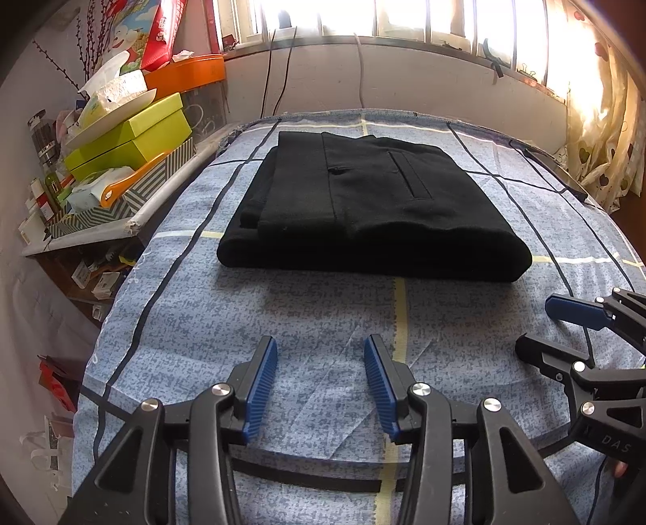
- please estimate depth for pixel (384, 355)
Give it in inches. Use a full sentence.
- Seen from the camera, pixel (384, 355) lies at a depth of 3.9 inches.
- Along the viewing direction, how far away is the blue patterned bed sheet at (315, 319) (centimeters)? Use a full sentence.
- Relative to the camera, the blue patterned bed sheet at (315, 319) sits at a depth of 13.6 centimeters.
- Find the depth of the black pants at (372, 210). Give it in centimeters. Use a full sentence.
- Looking through the camera, the black pants at (372, 210) is about 16.0 centimeters away.
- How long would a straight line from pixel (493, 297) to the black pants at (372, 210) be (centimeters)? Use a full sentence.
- Pixel (493, 297) and the black pants at (372, 210) sit about 10.3 centimeters from each other.
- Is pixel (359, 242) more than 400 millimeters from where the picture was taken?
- No
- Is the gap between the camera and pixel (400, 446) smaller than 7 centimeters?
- No
